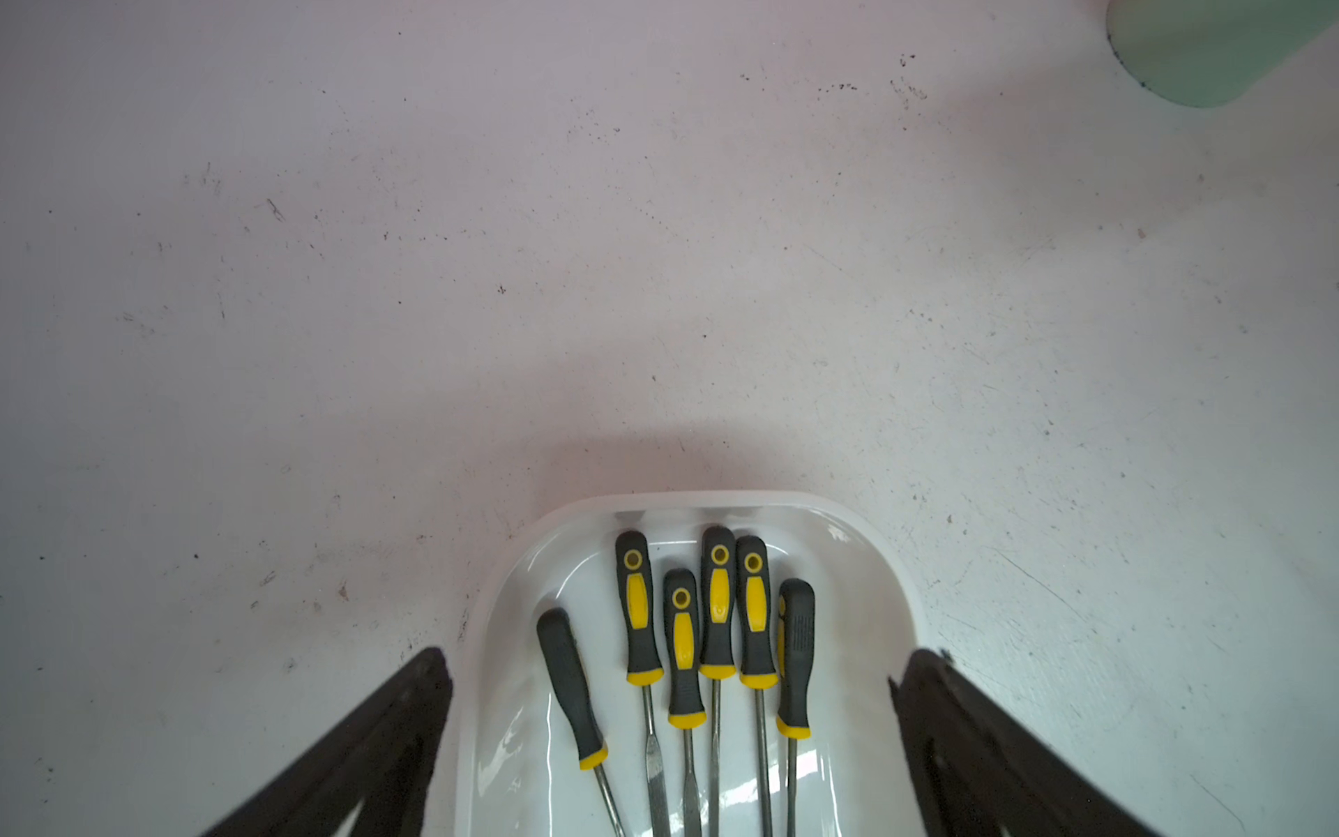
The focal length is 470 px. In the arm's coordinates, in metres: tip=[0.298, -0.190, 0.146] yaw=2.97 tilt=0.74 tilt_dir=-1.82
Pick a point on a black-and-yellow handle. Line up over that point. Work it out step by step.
Black-and-yellow handle: pixel (555, 626)
Going straight down, the gripper lands at: (655, 608)
Offset right in the picture ≈ -0.045 m
Offset up in the picture ≈ -0.007 m
Picture right, in the arm's axes = (cos(yaw), sin(yaw)) = (cos(2.97), sin(2.97)) = (-0.985, 0.171)
Picture up, in the arm's axes = (-sin(yaw), cos(yaw)) = (-0.171, -0.985)
Move = offset right × picture right + offset up × picture up = -0.045 × (-0.985, 0.171) + (-0.007) × (-0.171, -0.985) = (0.046, -0.001) m
Goal = tip + move = (0.298, -0.190) + (0.046, -0.001) = (0.344, -0.191) m
Distance to move = √(0.046² + (-0.001)²) = 0.046 m
Lined up before the move (within 0.02 m)? 0.046 ≥ 0.02, so no
